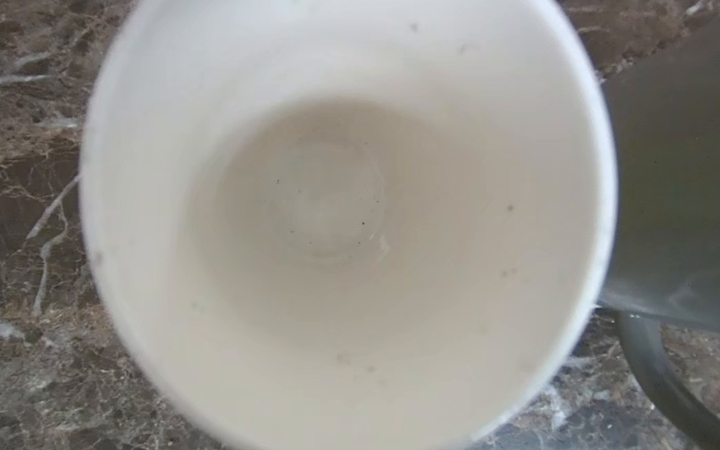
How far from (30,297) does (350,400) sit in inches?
7.08

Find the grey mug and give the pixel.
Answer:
(712, 185)

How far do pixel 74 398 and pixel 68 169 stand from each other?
0.332 feet

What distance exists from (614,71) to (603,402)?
15.6 cm

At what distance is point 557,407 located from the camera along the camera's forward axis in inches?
7.10

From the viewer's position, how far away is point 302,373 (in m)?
0.069

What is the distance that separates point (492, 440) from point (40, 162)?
0.822ft

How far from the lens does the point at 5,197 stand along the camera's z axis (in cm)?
15.6

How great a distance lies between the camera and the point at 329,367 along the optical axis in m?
0.072

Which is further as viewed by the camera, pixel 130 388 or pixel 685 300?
pixel 130 388

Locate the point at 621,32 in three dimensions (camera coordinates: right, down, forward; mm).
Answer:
(139, -97, 193)

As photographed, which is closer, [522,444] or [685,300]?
[685,300]

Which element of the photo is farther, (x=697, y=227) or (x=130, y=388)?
(x=130, y=388)

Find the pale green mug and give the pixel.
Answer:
[345,185]

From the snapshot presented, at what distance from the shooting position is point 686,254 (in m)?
0.083

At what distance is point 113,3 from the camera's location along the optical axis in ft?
0.539

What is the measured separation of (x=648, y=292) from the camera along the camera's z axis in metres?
0.100

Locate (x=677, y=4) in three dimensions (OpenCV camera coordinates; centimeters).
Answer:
(17.2, -11.3, 19.7)

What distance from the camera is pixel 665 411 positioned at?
5.35 inches
